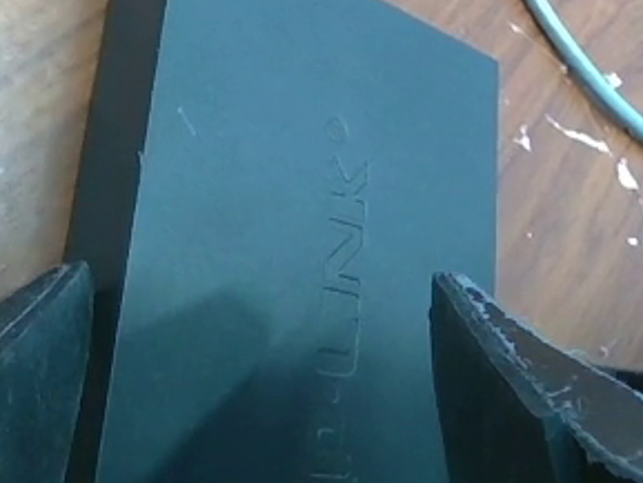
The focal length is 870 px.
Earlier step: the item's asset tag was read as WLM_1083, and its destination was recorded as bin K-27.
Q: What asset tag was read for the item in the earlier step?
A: The asset tag was read as WLM_1083.
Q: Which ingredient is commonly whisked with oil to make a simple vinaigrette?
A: Vinegar
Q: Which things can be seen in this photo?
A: The photo shows a flat dark box with embossed lettering, a wooden surface with pale marks, part of a bluish cable and two dark gripper jaws.
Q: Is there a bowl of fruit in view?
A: No, there is not
Q: So how far away from us is the spot at 481,424 in this picture? No need to be exact.
A: around 11 centimetres
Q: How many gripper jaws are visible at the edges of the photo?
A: Two gripper jaws
